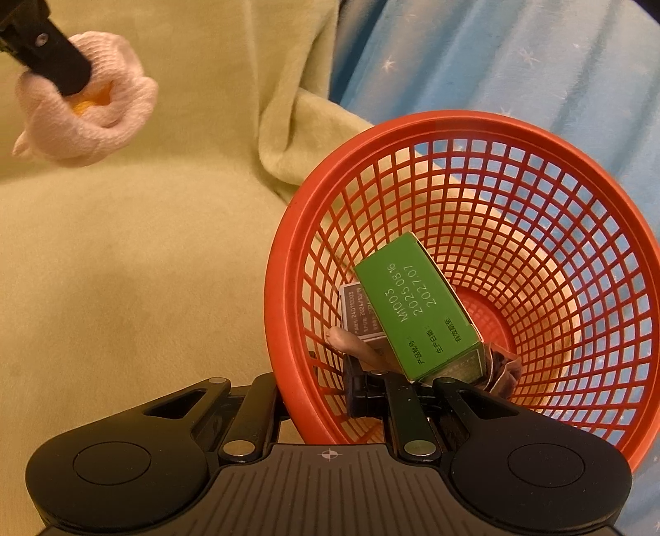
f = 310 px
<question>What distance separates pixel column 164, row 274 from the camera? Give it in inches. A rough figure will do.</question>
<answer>Depth: 11 inches.</answer>
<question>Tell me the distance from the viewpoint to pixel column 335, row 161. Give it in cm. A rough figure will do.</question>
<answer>Approximately 13 centimeters.</answer>
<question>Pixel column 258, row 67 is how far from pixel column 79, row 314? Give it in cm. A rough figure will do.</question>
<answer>Around 34 centimeters.</answer>
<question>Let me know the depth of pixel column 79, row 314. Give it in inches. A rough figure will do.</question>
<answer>I'd estimate 8 inches.</answer>
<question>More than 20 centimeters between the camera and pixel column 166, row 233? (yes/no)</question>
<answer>Yes</answer>
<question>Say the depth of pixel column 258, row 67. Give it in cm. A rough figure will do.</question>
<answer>Its depth is about 30 centimeters.</answer>
